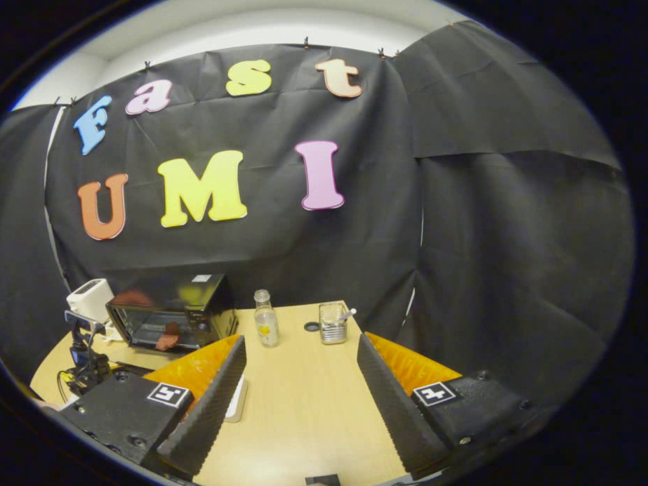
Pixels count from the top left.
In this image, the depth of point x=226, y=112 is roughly 27.1 inches.
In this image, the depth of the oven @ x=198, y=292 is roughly 20.0 inches.
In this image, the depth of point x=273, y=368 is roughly 18.5 inches.
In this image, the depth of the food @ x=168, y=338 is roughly 19.0 inches.
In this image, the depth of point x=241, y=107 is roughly 27.4 inches.
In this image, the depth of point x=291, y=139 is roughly 30.4 inches.
